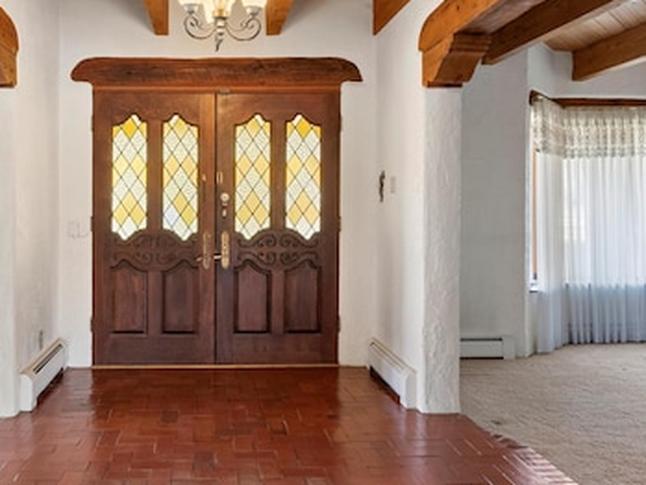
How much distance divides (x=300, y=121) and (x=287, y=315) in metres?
1.55

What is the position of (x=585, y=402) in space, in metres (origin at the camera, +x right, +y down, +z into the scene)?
(1.71, 1.05, 4.81)

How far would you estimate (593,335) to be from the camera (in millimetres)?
6792

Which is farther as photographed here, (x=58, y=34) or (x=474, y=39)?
(x=58, y=34)

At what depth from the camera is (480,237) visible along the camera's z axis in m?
6.03

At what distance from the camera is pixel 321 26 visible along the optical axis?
5.26 meters

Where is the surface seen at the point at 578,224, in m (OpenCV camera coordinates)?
(2.36, -0.18, 6.73)

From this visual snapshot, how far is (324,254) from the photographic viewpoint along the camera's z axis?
17.7ft

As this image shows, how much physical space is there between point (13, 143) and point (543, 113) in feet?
15.1

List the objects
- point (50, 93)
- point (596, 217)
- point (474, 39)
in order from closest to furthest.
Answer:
point (474, 39)
point (50, 93)
point (596, 217)

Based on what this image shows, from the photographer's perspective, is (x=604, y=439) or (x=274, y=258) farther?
(x=274, y=258)

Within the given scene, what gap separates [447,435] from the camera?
3.92m

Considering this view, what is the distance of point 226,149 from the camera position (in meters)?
5.22

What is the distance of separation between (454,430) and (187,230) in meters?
2.45

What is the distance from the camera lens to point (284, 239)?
5.33 m

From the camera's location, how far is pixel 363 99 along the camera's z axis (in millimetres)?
5383

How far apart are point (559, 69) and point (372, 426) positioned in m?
4.29

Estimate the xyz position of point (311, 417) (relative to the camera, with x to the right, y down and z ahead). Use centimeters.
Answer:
(-8, 105, 414)

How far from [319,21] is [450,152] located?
5.85 feet

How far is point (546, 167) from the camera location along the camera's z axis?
253 inches

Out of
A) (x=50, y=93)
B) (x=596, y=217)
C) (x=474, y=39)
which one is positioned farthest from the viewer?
(x=596, y=217)

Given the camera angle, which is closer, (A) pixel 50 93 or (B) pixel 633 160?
(A) pixel 50 93

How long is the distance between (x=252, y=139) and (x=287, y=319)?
145cm
